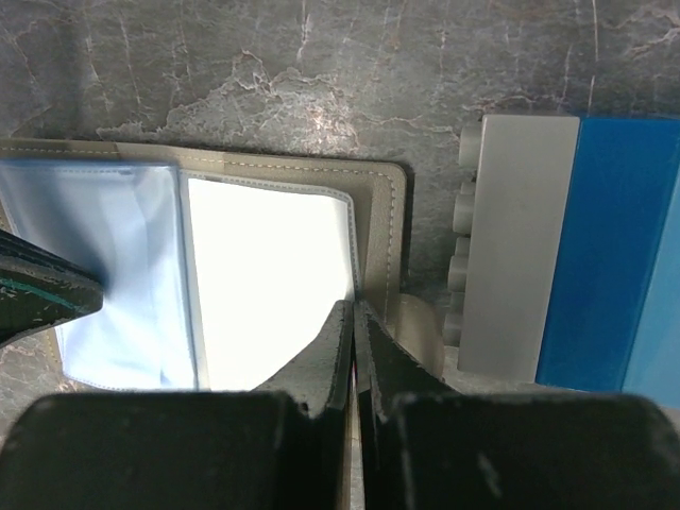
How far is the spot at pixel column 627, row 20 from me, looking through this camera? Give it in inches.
4.2 inches

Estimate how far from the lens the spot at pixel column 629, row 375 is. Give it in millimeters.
102 millimeters

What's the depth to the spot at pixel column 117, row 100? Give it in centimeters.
16.0 centimeters

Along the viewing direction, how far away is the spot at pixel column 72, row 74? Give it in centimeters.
16.2 centimeters

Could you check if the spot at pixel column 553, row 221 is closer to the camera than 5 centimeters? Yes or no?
No

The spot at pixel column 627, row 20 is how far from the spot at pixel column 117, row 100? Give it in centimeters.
15.5 centimeters

